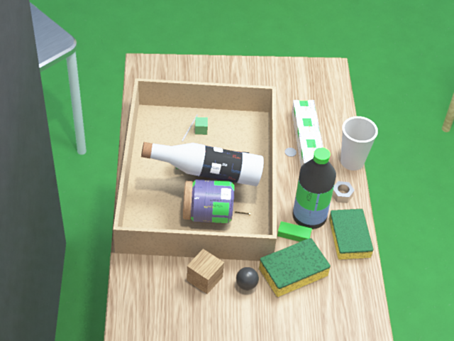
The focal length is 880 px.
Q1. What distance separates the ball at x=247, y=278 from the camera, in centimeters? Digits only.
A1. 160

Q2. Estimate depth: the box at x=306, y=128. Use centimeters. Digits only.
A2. 185

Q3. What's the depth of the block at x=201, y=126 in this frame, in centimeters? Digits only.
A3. 185

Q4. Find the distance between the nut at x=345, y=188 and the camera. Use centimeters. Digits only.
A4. 179

